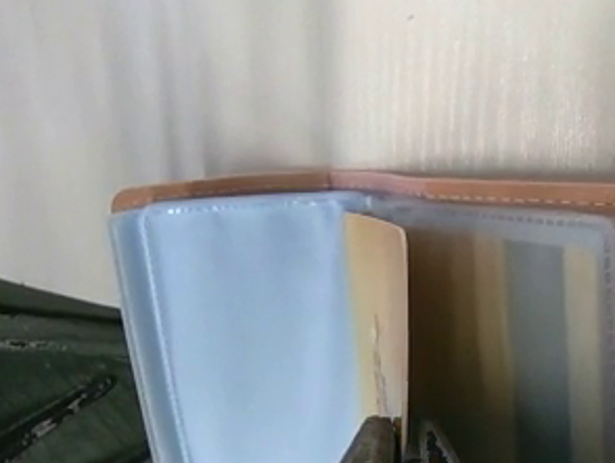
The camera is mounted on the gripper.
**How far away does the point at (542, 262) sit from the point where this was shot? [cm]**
Approximately 11.5 cm.

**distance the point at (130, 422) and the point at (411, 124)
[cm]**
Around 10.3 cm, point to point.

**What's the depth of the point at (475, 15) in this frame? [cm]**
Estimated at 14.0 cm.

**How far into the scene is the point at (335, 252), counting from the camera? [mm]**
It's 168 mm away.

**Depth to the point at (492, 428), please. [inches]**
About 5.0 in from the camera.

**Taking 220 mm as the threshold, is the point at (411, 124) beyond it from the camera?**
no

